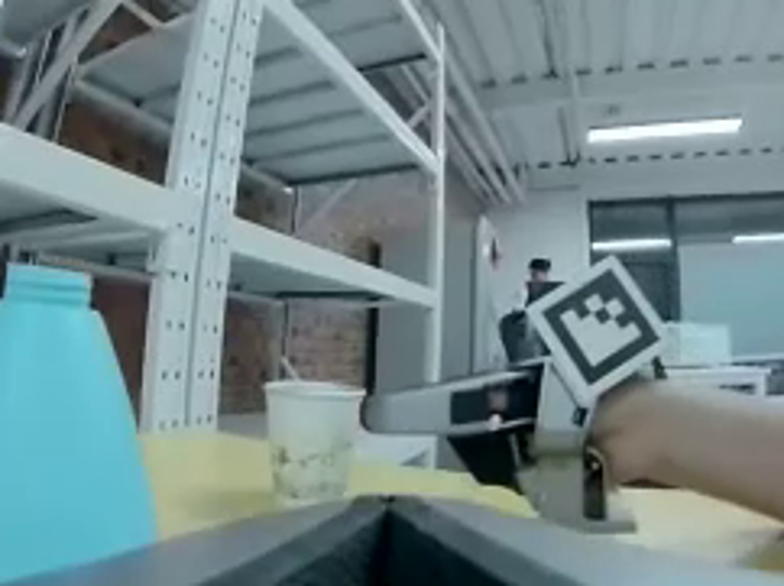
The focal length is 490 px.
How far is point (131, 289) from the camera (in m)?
1.232
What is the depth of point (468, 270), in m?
2.340
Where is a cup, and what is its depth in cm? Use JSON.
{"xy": [315, 438], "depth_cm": 32.7}
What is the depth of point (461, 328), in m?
2.298
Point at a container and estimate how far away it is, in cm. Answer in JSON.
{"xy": [30, 419], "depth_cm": 10.4}
